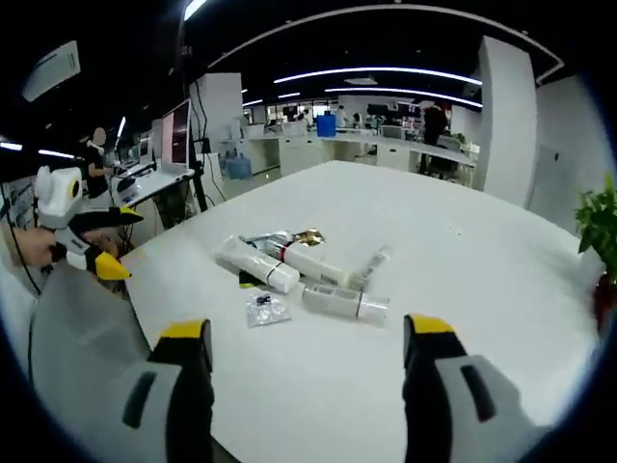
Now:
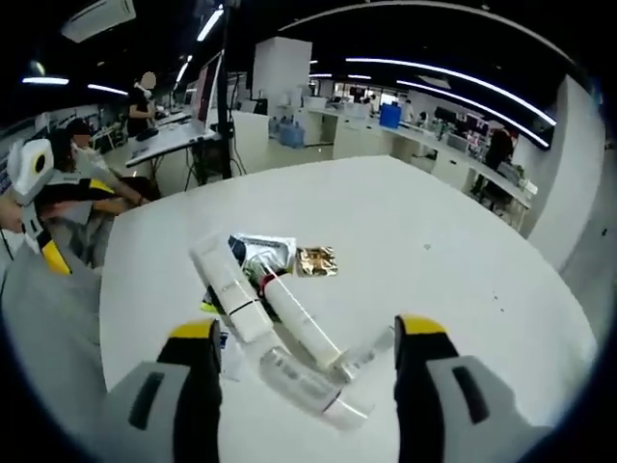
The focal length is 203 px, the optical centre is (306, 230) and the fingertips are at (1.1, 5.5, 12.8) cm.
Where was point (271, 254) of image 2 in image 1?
[275, 240]
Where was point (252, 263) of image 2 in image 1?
[265, 246]
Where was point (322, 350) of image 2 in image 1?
[338, 273]
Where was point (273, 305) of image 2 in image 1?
[293, 263]
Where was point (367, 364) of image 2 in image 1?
[370, 273]
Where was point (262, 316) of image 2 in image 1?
[290, 270]
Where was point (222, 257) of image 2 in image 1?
[242, 249]
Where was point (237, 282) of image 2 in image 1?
[261, 259]
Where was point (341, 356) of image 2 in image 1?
[352, 273]
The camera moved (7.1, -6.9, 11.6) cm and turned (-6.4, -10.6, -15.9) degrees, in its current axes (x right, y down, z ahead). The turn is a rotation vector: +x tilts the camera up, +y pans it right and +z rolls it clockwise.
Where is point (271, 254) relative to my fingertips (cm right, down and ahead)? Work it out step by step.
In image 1: (275, 240)
Lens distortion: small
Without the rotation = (275, 240) rotated by (6.4, 10.6, 15.9) degrees = (314, 214)
Parallax in x = 314 - 271 = 43 px
Pixels from centre = 314 - 306 = 8 px
Depth = (focal length * move right - pixels from centre * move ahead) / parallax = (203 * 7.1 - 8 * 11.6) / 43 = (1441.3 - 92.8) / 43 = 1348.5 / 43 = 31.4 cm
Right of the camera: about -5.6 cm
Down from the camera: about 3.8 cm
From the fingertips = (right, down, depth) - fingertips = (-5.6, 3.8, 31.4) - (1.1, 5.5, 12.8) = (-6.7, -1.7, 18.6) cm
Between the fingers? no
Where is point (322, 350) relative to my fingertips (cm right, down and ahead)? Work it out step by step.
In image 1: (338, 273)
Lens distortion: too large to triangulate
Depth: about 17.7 cm
Right of the camera: about 1.6 cm
Down from the camera: about 12.1 cm
From the fingertips = (right, down, depth) - fingertips = (1.6, 12.1, 17.7) - (1.1, 5.5, 12.8) = (0.5, 6.6, 4.9) cm
Between the fingers? no
